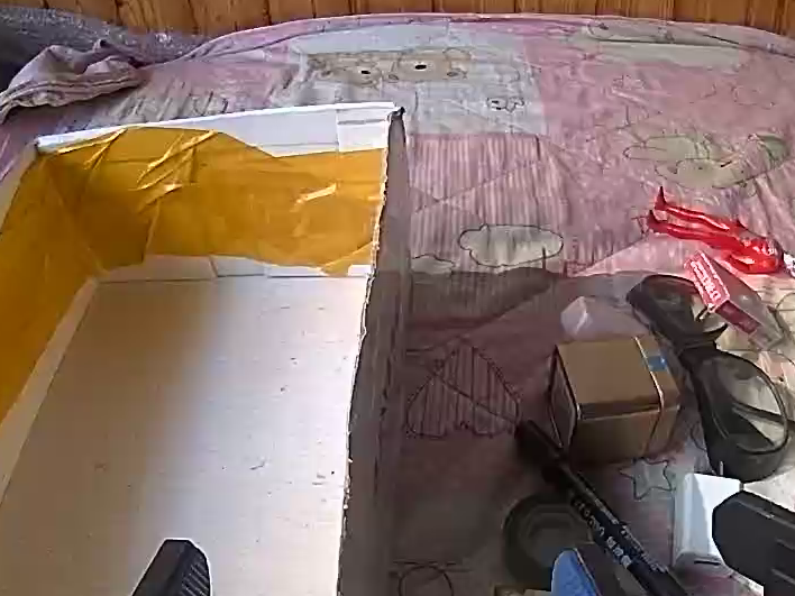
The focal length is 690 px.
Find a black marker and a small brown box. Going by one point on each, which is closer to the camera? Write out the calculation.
Black marker: pixel (663, 587), depth ≈ 25.1 cm
Small brown box: pixel (613, 390), depth ≈ 30.6 cm
Comparison: 25.1 < 30.6
Closer: black marker
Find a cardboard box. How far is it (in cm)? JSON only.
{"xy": [152, 339], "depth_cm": 41.4}
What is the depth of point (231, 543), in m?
0.319
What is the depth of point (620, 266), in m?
0.424
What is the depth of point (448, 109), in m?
0.576
